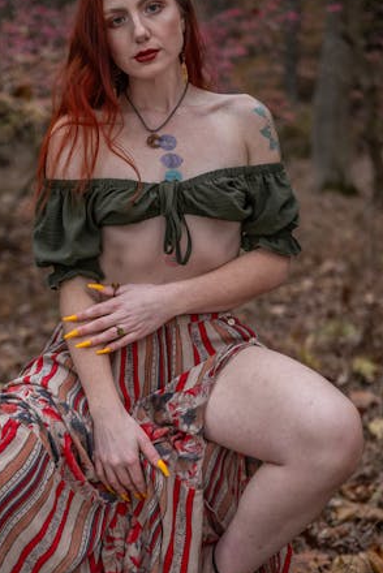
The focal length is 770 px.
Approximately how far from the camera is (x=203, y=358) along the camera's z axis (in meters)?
1.86

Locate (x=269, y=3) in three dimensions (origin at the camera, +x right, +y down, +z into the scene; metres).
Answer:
(0.65, -2.39, 6.90)

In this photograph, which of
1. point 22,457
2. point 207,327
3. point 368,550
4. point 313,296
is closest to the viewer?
point 22,457

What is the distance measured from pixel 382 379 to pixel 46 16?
3.95 meters

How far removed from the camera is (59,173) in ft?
6.27

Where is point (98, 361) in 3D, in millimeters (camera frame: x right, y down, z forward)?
(-216, 174, 1780)

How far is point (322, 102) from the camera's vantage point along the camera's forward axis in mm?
10337

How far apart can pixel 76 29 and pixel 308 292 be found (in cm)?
383

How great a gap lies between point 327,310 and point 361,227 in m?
2.58

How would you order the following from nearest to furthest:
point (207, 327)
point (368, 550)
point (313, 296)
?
point (207, 327) → point (368, 550) → point (313, 296)

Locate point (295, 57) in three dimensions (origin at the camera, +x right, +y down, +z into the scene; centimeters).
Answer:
(215, -476, 1696)

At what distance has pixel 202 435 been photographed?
1723mm

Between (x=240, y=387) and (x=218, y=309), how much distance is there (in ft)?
0.83

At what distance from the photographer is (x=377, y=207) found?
823 centimetres

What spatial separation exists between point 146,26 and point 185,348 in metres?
0.77

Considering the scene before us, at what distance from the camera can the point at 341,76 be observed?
401 inches

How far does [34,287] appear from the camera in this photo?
20.2 ft

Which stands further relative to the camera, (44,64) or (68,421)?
(44,64)

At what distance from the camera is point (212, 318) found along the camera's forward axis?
192 centimetres

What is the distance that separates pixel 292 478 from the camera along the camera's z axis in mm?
1598

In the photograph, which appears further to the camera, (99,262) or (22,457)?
(99,262)

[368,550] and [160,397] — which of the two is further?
[368,550]

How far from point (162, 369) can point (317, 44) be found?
1700 centimetres
